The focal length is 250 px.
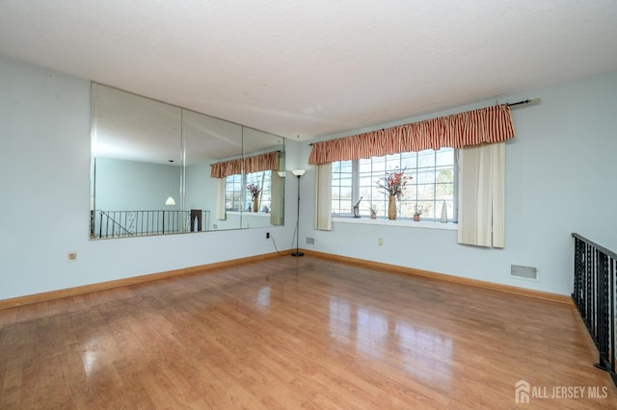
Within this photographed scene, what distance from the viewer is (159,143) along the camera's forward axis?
12.6 ft

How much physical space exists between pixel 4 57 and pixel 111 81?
0.86 metres

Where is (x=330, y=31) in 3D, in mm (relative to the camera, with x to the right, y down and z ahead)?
(181, -1454, 2119)

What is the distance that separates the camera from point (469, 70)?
269 centimetres

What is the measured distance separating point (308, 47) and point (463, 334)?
291 centimetres

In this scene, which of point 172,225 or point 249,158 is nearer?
point 172,225

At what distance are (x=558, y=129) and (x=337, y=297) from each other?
3283 mm

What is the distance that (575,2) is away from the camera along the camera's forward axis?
179 cm

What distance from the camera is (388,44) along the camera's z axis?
2281mm

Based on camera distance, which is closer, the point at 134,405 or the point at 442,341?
the point at 134,405

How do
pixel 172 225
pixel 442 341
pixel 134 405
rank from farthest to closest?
pixel 172 225 → pixel 442 341 → pixel 134 405

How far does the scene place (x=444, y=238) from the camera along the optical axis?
12.4ft

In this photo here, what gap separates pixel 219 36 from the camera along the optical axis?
7.24 ft

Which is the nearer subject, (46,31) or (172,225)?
(46,31)

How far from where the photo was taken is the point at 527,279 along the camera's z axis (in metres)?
3.15

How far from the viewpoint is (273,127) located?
4.80 metres

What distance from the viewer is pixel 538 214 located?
122 inches

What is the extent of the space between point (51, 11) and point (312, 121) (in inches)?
126

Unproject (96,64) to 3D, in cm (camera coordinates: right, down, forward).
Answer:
(-227, -150, 271)

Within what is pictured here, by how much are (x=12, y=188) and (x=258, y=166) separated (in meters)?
3.25

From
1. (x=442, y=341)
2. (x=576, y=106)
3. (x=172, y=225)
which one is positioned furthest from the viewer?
(x=172, y=225)

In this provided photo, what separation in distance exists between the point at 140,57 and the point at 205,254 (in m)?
2.85

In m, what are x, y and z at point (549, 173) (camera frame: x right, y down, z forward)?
(2.90, -0.38, 3.04)
